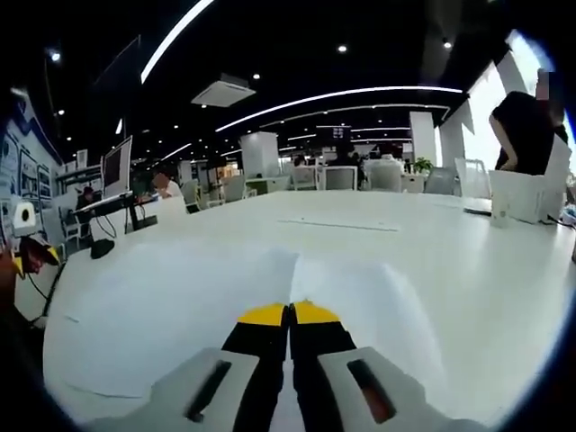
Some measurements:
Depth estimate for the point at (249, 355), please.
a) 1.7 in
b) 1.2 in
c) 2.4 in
c
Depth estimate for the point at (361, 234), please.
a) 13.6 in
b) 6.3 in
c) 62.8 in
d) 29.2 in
a
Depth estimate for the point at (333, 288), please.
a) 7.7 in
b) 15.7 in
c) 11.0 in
a
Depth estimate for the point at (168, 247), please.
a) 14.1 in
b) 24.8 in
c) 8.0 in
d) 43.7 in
a
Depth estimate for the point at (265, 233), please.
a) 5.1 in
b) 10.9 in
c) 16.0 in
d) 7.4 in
c
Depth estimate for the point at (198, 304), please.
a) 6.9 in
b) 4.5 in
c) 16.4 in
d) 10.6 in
a
